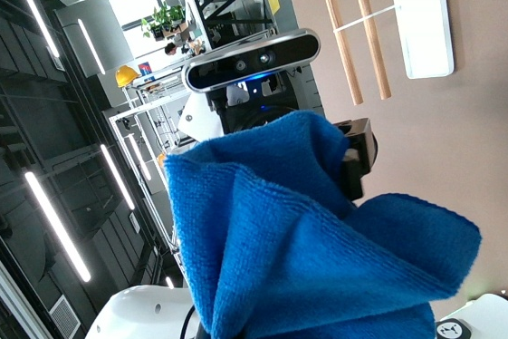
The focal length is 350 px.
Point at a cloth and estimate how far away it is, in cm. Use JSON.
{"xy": [306, 256], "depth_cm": 13.9}
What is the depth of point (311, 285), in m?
0.145
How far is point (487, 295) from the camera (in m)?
0.614
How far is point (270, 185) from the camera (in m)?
0.134
